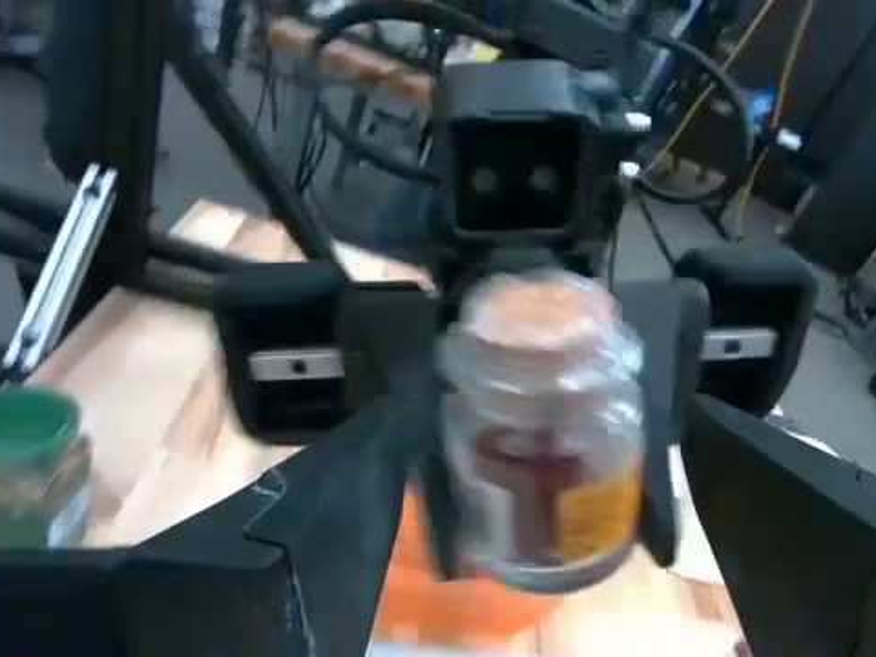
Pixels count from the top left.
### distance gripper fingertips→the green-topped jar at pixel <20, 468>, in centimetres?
27.4 cm in a straight line.

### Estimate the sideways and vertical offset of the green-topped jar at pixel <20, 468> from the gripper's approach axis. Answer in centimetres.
Move the gripper 22.4 cm to the left and 9.6 cm down.

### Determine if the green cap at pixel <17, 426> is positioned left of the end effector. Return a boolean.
True

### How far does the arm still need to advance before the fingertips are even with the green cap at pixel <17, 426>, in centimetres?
About 13.5 cm.

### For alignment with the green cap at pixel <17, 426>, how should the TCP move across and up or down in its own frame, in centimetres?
In gripper coordinates, pointing the fingers straight at the green cap at pixel <17, 426> calls for a shift of 22.8 cm to the left and 8.0 cm down.

